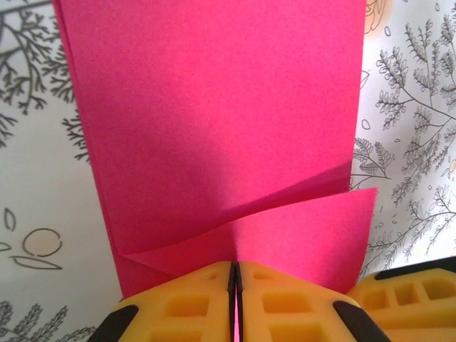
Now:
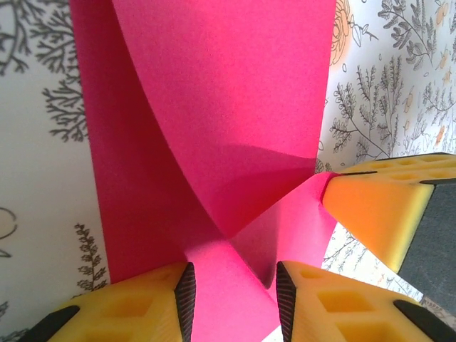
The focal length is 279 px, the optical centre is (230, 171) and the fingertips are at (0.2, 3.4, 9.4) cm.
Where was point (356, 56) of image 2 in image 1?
[403, 14]
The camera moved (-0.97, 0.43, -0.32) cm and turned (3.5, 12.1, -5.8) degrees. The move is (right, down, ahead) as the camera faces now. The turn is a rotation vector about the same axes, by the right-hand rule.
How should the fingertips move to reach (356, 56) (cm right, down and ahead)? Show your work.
Match in image 1: (403, 14)
Lens distortion: small
Without the rotation = (403, 14) rotated by (-3.5, -12.1, 5.8) degrees = (338, 63)
Parallax in x = 338 - 356 = -18 px
Pixels from centre = 338 - 230 = 108 px
Depth = (focal length * move right - pixels from centre * move ahead) / parallax = (279 * (-0.97) - 108 * (-0.32)) / (-18) = (-270.63 - (-34.56)) / (-18) = -236.07 / (-18) = 13.1 cm
Right of the camera = (x - centre x) * depth / focal length = (356 - 230) * 13.1 / 279 = 5.9 cm
Down from the camera = (y - centre y) * depth / focal length = (56 - 171) * 13.1 / 279 = -5.4 cm
From the fingertips = (right, down, depth) - fingertips = (5.9, -5.4, 13.1) - (0.2, 3.4, 9.4) = (5.7, -8.8, 3.7) cm
Between the fingers? no
